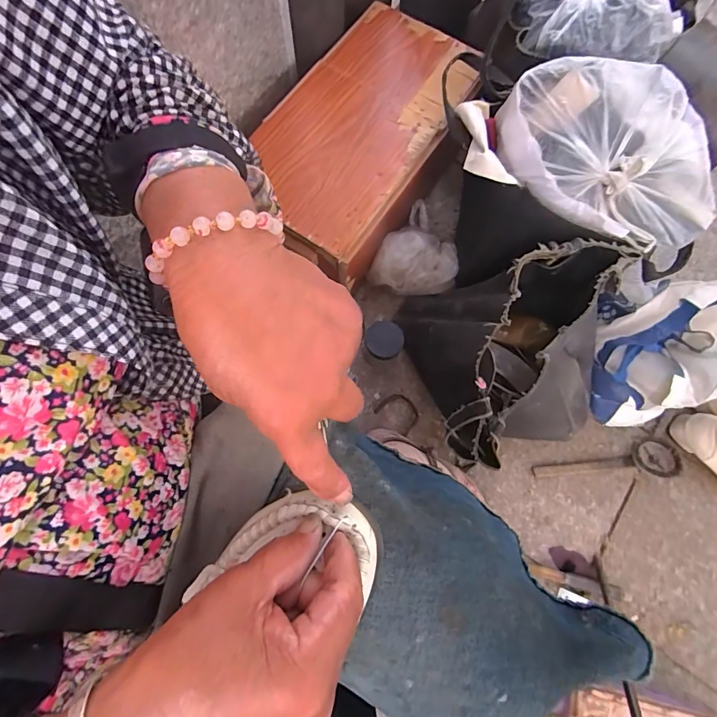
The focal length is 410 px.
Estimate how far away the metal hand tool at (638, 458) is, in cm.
67.4
